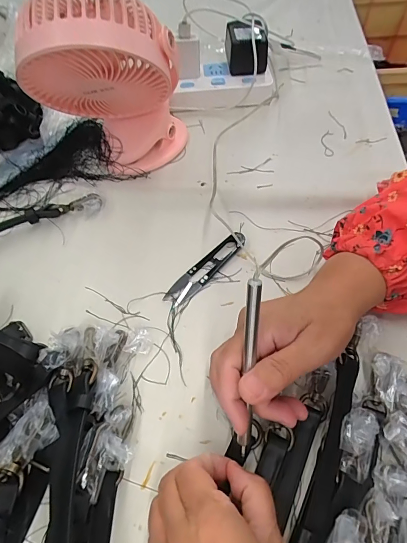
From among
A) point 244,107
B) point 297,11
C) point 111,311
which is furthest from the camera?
point 297,11

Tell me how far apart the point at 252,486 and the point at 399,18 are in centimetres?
165.4

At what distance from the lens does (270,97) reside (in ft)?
1.557

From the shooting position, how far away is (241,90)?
0.467 metres

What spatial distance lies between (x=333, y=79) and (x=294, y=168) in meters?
0.205

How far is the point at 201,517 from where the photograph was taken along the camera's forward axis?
20.2 centimetres

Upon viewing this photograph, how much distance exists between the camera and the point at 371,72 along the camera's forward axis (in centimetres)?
49.9

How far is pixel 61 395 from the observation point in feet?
0.911

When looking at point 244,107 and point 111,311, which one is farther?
point 244,107

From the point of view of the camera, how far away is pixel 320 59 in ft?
1.752

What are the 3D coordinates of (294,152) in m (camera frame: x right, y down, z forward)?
(0.110, -0.143, 0.437)

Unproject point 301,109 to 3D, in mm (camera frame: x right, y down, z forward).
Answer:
(131, -215, 483)

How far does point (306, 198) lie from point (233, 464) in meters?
0.273

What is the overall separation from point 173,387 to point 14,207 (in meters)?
0.266

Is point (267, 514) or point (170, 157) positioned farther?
point (170, 157)

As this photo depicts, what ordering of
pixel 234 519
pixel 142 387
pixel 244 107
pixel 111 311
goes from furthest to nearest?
pixel 244 107 > pixel 111 311 > pixel 142 387 > pixel 234 519

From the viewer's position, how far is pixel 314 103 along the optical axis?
48.3 centimetres

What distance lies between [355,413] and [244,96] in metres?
0.396

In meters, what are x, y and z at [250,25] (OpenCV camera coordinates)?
(0.057, -0.298, 0.440)

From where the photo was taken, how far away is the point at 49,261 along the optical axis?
0.371 metres

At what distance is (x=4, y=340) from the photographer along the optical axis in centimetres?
29.4

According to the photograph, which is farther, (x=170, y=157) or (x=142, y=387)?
(x=170, y=157)

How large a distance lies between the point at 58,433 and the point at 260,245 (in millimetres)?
249
